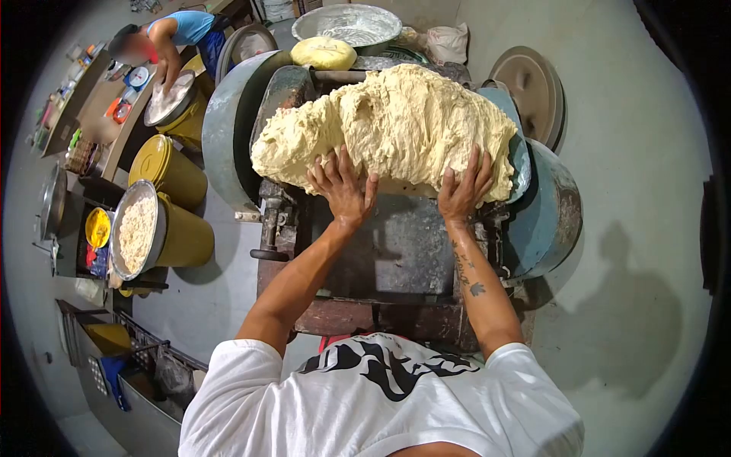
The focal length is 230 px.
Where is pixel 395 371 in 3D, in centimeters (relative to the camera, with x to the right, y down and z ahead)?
(4.6, 18.5, 27.6)

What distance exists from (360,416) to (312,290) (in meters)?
0.270

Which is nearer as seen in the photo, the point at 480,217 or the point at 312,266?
the point at 312,266

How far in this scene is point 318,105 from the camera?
0.356 m

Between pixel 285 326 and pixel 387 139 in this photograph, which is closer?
pixel 285 326

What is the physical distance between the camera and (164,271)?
58.78 inches

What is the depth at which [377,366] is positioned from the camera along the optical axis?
253mm

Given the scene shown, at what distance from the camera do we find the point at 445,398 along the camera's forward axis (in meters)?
0.176

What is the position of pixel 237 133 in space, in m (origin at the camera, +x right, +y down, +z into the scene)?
(-0.284, -0.234, 0.444)

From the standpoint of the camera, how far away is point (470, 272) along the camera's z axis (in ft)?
1.306

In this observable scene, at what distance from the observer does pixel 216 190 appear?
53.3 centimetres

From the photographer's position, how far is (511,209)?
2.036 feet

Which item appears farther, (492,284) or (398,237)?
(398,237)

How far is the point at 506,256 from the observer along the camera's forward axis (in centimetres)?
64.7

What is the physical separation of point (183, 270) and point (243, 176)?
152.9cm

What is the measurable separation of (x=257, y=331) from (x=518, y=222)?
707mm

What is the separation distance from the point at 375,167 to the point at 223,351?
396mm

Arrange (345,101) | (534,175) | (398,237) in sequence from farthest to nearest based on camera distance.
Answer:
(398,237) > (534,175) > (345,101)

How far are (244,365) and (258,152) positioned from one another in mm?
347

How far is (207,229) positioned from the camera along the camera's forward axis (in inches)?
53.37

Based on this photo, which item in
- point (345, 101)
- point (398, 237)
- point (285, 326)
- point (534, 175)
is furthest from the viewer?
point (398, 237)

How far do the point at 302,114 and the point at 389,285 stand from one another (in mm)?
820

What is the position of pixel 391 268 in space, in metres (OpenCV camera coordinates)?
(0.130, 0.145, 1.021)
